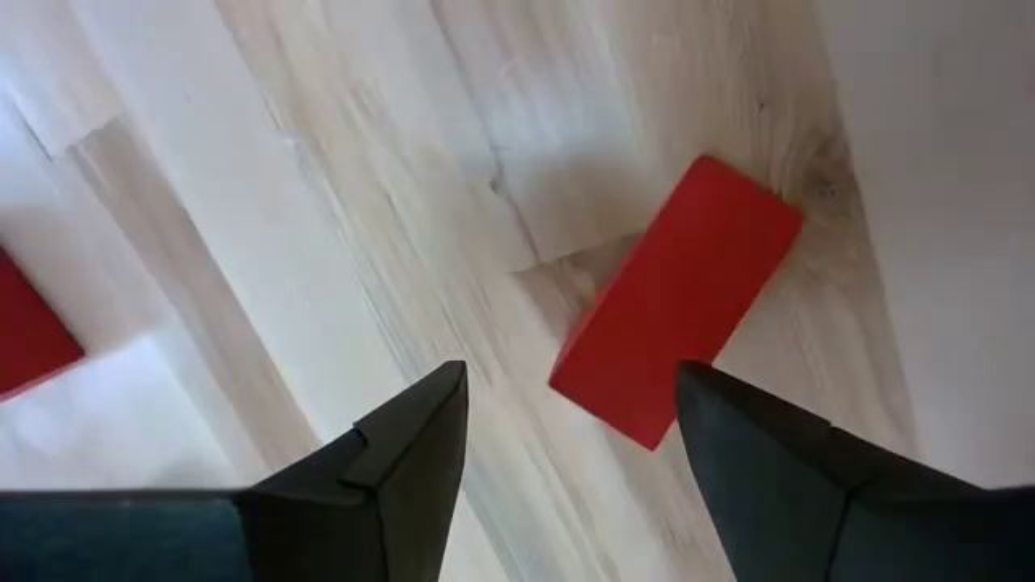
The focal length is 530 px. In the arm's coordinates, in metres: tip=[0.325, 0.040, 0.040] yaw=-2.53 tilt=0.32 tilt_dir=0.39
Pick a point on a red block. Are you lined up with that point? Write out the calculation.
Red block: pixel (676, 299)
Where the gripper would land: (581, 366)
Error right in the image ≈ 0.020 m
Error up in the image ≈ 0.015 m
Image right, in the arm's axes = (cos(yaw), sin(yaw)) = (cos(-2.53), sin(-2.53)) = (-0.819, -0.574)
Image up, in the arm's axes = (-sin(yaw), cos(yaw)) = (0.574, -0.819)
Move = error right · image right + error up · image up = 0.020 · (-0.819, -0.574) + 0.015 · (0.574, -0.819) = (-0.008, -0.024) m
New position = tip + move = (0.325, 0.040) + (-0.008, -0.024) = (0.317, 0.016) m
Length of the move = √((-0.008)² + (-0.024)²) = 0.025 m
Lined up (within 0.02 m)? 0.025 ≥ 0.02, so no
